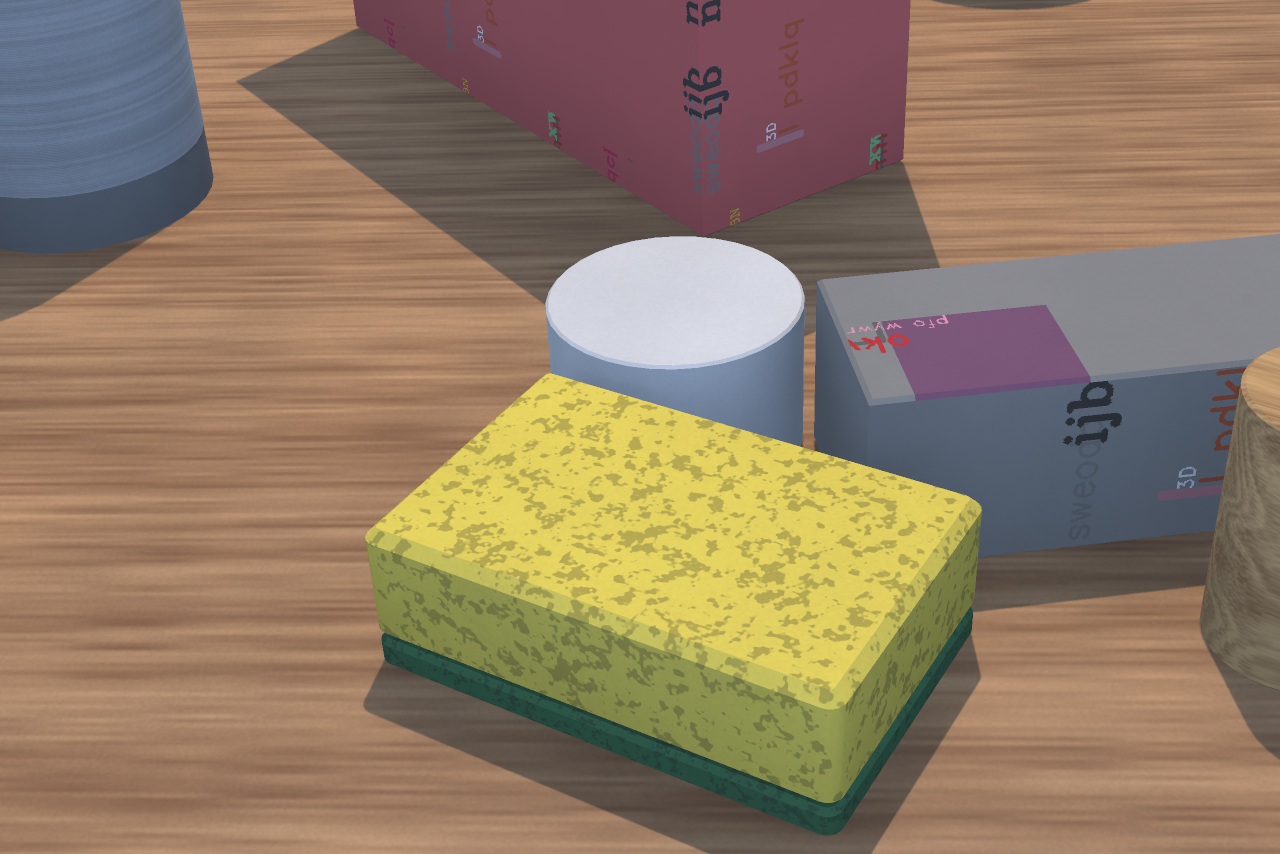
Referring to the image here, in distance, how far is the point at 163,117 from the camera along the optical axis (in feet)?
1.43

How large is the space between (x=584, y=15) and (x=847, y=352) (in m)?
0.16

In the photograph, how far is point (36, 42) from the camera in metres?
0.41

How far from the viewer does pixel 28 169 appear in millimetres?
426

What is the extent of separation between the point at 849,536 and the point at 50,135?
0.23 meters

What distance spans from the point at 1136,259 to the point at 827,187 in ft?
0.40

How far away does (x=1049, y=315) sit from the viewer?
325 mm

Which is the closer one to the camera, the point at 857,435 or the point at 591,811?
the point at 591,811

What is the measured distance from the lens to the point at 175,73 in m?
0.44

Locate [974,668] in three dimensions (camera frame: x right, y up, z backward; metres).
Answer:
(0.056, -0.041, -0.304)

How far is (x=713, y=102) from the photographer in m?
0.41

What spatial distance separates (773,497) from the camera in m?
0.30

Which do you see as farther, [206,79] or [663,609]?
[206,79]

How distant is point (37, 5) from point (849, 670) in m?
0.25

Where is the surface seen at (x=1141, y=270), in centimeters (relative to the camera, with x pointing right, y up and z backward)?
(9.4, 2.9, -33.7)

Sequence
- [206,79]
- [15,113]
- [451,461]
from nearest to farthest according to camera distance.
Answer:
[451,461], [15,113], [206,79]

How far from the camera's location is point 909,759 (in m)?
0.29
